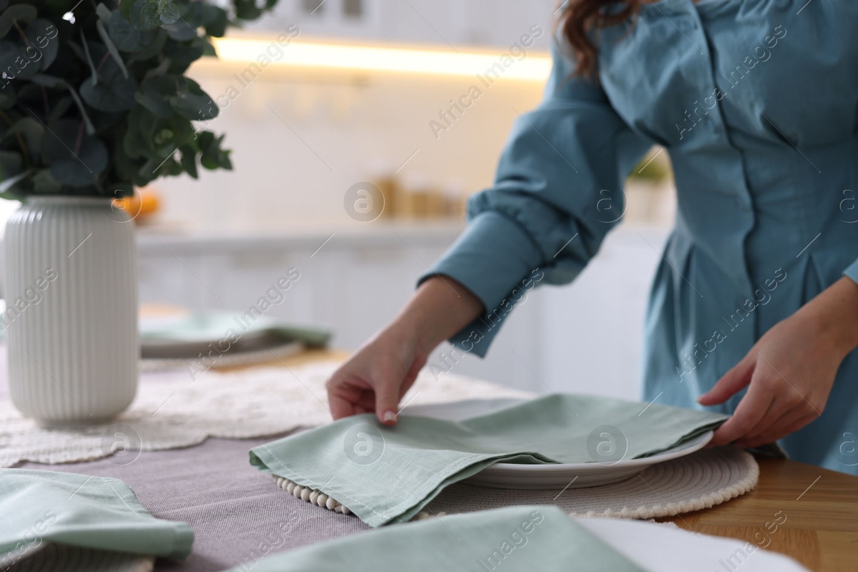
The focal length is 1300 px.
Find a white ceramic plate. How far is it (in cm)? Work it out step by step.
Location: (548, 471)
Edge pixels: (402, 413), (699, 448)
Apparent size = √((699 − 402)² + (448 − 413)²) = 299 px
Real size ≈ 22.1 cm
Distance = focal length × real size / apparent size = 1300 × 22.1 / 299 = 96.1 cm
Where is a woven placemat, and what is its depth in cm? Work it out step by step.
Location: (600, 501)
Edge pixels: (281, 486), (755, 482)
Apparent size = √((755 − 281)² + (486 − 482)²) = 474 px
Real size ≈ 35.0 cm
Distance = focal length × real size / apparent size = 1300 × 35.0 / 474 = 96.0 cm
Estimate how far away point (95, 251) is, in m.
1.164
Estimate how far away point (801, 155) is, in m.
1.245
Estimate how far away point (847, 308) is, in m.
1.080
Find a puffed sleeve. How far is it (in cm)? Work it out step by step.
Location: (544, 202)
Edge pixels: (459, 348), (602, 91)
Apparent size = √((602 − 459)² + (348 − 91)²) = 294 px
Real size ≈ 29.3 cm
Distance = focal length × real size / apparent size = 1300 × 29.3 / 294 = 129.6 cm
